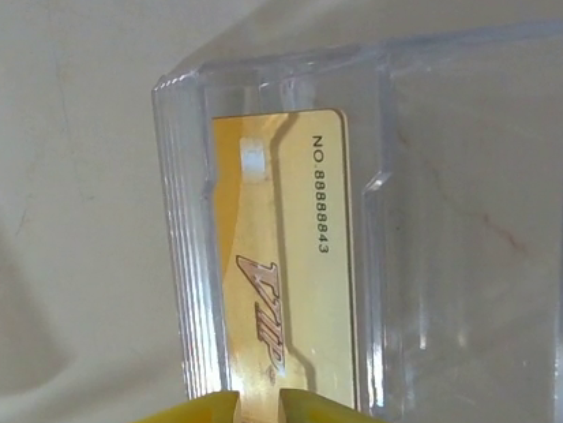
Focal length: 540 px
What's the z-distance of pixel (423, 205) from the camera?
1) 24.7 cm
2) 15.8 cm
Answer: 2
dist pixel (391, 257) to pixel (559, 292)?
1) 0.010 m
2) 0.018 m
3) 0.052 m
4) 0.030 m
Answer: 3
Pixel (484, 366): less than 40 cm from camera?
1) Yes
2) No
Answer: 1
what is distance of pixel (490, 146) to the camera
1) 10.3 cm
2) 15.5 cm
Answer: 2
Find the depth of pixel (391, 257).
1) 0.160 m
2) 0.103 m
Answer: 1
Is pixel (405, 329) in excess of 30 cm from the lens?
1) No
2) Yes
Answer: 1
